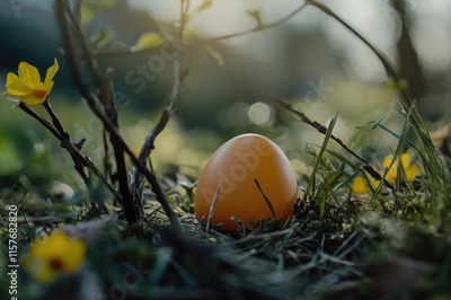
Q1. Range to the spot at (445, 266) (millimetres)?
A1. 307 mm

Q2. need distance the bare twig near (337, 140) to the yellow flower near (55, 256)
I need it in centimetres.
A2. 15.4 cm

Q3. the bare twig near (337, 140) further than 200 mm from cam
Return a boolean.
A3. true

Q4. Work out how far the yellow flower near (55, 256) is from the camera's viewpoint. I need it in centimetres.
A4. 29.9 cm

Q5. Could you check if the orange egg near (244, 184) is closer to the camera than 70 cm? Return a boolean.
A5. true

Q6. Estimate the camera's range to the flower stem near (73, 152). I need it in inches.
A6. 15.2 in

